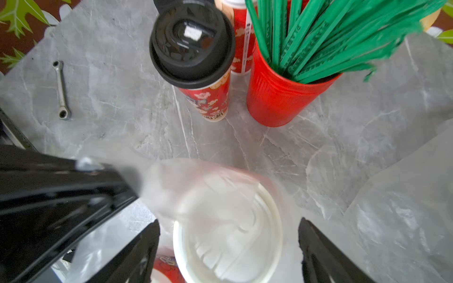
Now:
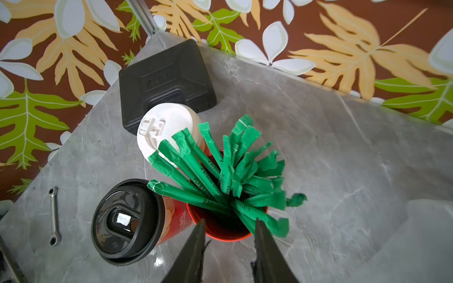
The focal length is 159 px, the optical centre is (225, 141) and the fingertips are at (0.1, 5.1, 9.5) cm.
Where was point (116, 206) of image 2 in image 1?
[183, 19]
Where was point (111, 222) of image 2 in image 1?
[178, 32]
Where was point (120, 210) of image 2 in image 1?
[189, 24]
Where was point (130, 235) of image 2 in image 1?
[200, 50]
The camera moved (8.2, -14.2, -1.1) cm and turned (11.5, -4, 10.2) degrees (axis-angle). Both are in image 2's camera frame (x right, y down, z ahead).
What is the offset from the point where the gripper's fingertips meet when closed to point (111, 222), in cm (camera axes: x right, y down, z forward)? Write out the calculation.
Match in image 1: (178, 32)
Lens distortion: small, but non-square pixels can throw off triangulation
Estimated depth ~ 18.3 cm
Right of the camera ~ -13.1 cm
Down from the camera ~ 8.7 cm
Offset = (right, down, depth) - fingertips = (-13.1, 8.7, 18.3) - (0.1, 5.1, 9.5) = (-13.2, 3.6, 8.8) cm
Would the fingertips close on that exact spot? no
